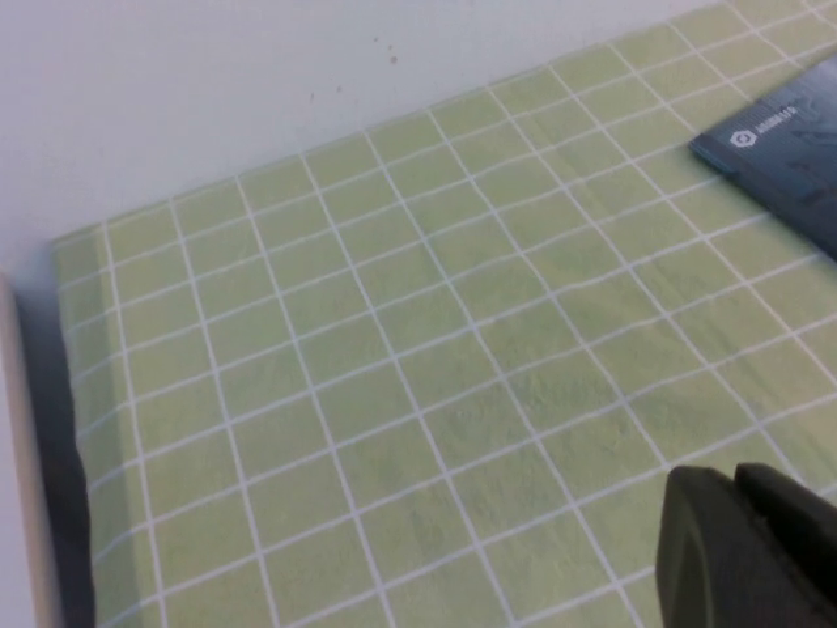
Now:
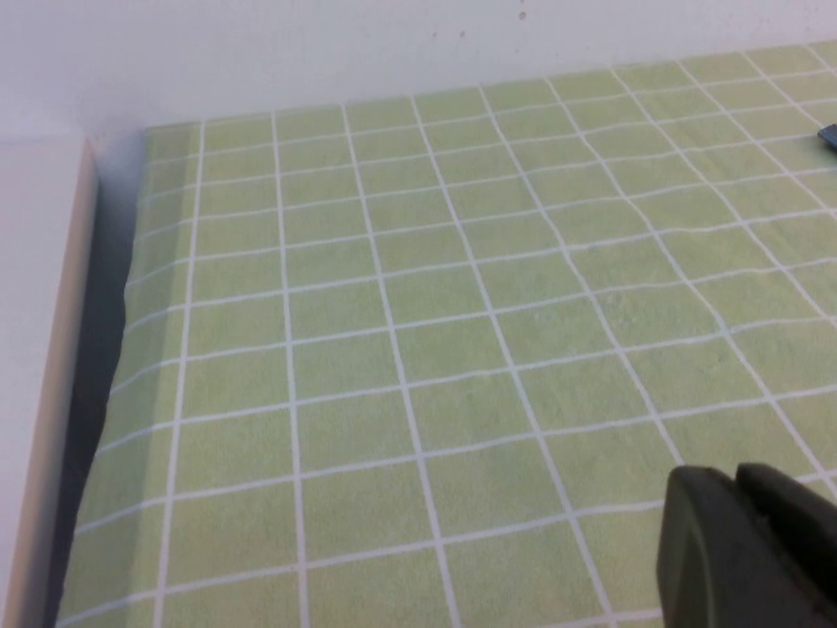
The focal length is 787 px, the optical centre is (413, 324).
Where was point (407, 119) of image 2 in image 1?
[304, 186]
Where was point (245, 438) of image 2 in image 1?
[224, 601]
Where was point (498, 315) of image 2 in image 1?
[426, 416]
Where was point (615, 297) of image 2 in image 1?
[525, 379]
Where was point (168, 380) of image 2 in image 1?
[141, 548]
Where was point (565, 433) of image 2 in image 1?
[500, 539]
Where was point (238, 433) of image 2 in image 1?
[217, 596]
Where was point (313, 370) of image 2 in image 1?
[270, 511]
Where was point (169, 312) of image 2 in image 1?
[125, 468]
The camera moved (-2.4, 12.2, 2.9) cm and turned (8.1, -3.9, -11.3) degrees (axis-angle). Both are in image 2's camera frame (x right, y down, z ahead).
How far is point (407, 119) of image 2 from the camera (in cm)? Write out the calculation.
In image 1: (304, 186)
Lens distortion: small
Without the rotation = (304, 186) rotated by (-8.1, 3.9, 11.3) degrees = (377, 285)
Shift in y = 285 - 119 = 166 px
Pixels from centre = 285 - 324 = -39 px
Depth = (focal length * move down - pixels from centre * move ahead) / shift = (787 * 12.2 - (-39) * 2.9) / 166 = (9601.4 - (-113.1)) / 166 = 9714.5 / 166 = 58.5 cm
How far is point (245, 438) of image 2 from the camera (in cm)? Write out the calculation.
In image 1: (224, 601)
Lens distortion: small
Without the rotation = (224, 601) rotated by (-8.1, 3.9, 11.3) degrees = (207, 687)
Shift in y = 687 - 438 = 249 px
Pixels from centre = 687 - 324 = 363 px
Depth = (focal length * move down - pixels from centre * move ahead) / shift = (787 * 12.2 - 363 * 2.9) / 249 = (9601.4 - 1052.7) / 249 = 8548.7 / 249 = 34.3 cm
